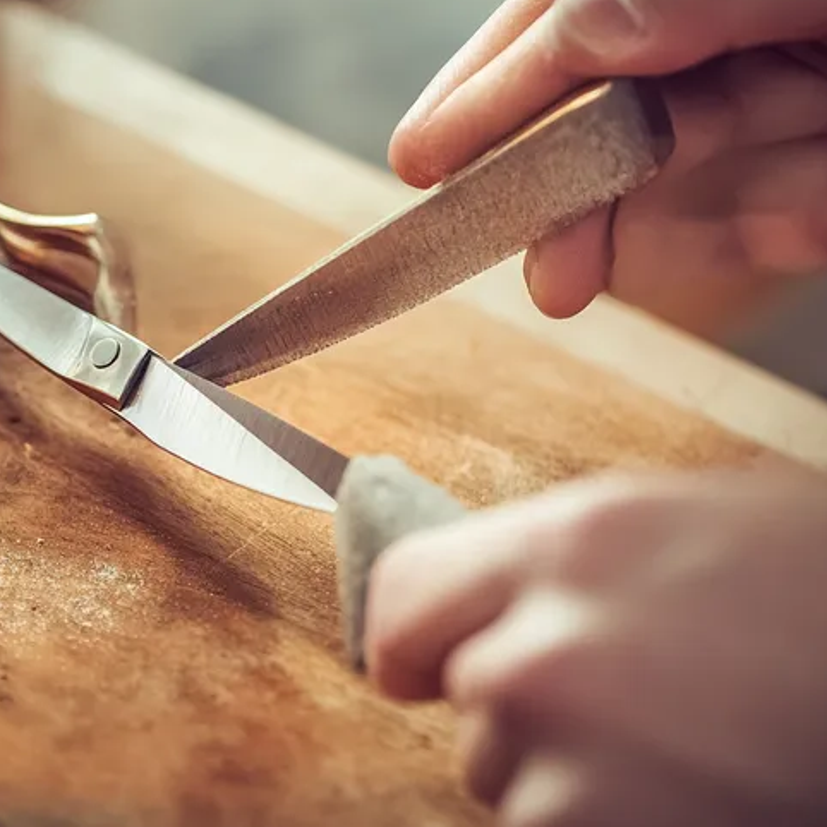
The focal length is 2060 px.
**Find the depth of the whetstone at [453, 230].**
42.5 cm

